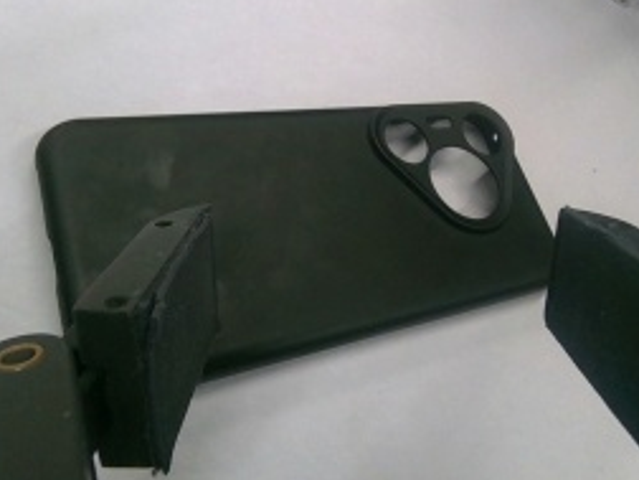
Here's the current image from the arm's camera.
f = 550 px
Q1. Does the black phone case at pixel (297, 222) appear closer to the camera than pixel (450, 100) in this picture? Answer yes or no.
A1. yes

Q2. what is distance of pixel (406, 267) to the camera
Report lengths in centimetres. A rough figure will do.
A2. 17 cm.

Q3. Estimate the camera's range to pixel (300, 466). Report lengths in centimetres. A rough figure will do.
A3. Estimated at 15 cm.

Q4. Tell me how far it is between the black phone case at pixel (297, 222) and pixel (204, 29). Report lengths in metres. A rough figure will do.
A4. That's roughly 0.08 m.

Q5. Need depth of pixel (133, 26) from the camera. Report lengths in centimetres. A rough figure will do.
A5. 18 cm, roughly.

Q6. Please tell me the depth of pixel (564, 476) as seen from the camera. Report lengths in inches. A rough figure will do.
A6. 7 in.

